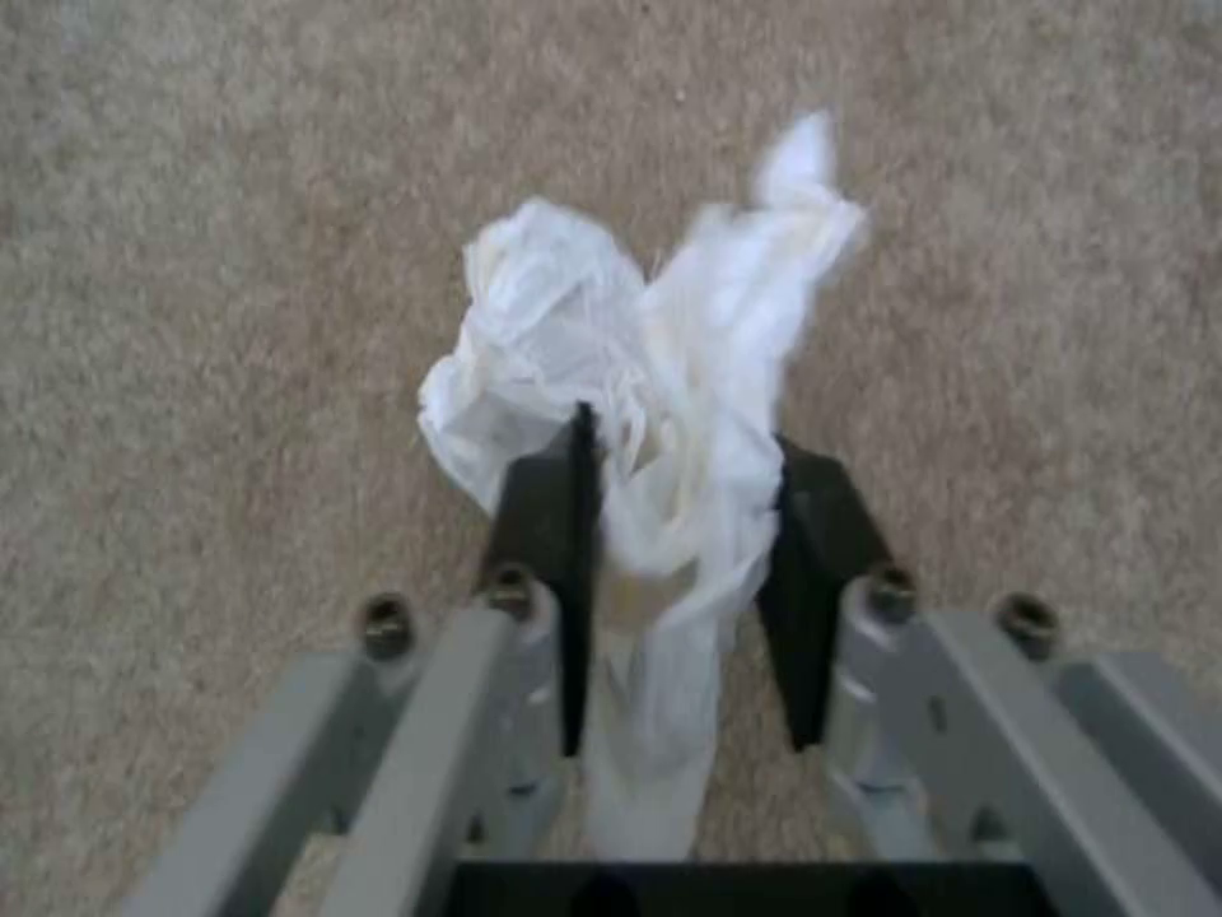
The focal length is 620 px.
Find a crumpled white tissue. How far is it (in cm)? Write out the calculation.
Pixel: (637, 371)
Edges: (418, 403), (774, 501)
Size in pixels = sqrt((774 - 418)^2 + (501 - 403)^2) = 369 px
Actual size ≈ 7.4 cm
Depth = focal length * actual size / size in pixels = 620 * 7.4 / 369 = 12.4 cm
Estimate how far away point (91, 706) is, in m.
0.12
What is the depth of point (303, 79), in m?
0.15
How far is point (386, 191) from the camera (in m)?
0.14
